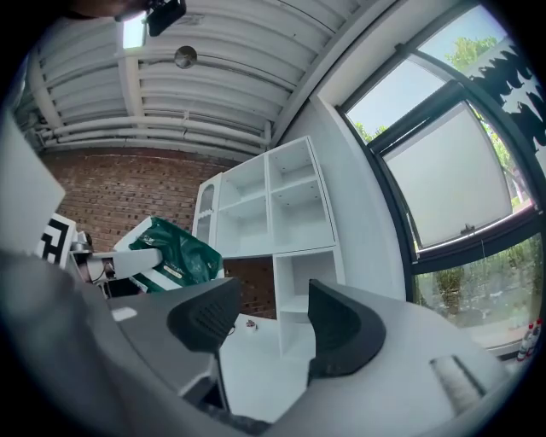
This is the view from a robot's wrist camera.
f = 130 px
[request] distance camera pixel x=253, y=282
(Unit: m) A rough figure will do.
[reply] 1.19 m.
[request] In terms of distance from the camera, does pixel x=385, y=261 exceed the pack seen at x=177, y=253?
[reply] Yes.
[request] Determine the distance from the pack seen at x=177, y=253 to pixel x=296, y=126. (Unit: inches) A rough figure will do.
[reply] 60 in.
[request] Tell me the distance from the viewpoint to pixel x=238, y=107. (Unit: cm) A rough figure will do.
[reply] 124 cm.
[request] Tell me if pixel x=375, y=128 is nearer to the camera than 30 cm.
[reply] No.
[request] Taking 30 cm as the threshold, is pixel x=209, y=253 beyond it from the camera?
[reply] No.
